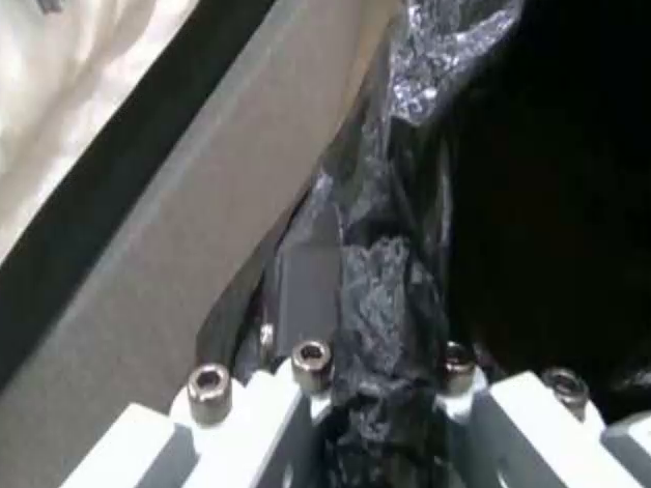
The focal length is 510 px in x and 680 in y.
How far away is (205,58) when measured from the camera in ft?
1.864

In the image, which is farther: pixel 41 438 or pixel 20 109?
pixel 41 438

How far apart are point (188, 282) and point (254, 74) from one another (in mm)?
208

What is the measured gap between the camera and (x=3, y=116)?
1.056ft

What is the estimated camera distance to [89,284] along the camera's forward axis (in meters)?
0.444

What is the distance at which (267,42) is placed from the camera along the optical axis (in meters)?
0.647

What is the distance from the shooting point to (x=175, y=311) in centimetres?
53.6

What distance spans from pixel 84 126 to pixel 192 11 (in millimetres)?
181

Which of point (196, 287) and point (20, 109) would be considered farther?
point (196, 287)

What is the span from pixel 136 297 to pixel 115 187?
84 millimetres

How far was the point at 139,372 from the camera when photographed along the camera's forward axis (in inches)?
19.79

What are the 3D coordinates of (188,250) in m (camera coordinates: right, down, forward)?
(-0.148, 0.005, 0.541)

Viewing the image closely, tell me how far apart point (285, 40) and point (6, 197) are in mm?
406

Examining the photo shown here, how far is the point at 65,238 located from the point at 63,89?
96 mm

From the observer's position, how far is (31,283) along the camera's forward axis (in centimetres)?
39.3

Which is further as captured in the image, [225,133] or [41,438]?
[225,133]

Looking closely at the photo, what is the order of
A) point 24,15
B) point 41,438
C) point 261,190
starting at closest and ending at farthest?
point 24,15
point 41,438
point 261,190

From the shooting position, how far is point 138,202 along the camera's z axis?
494 millimetres

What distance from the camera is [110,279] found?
0.461m

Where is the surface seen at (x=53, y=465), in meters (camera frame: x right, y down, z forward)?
(-0.236, 0.145, 0.431)

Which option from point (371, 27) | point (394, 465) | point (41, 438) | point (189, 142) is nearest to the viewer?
point (394, 465)

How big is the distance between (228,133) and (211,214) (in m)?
0.074

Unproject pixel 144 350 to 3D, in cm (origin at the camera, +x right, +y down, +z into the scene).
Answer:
(-18.2, 8.1, 50.5)
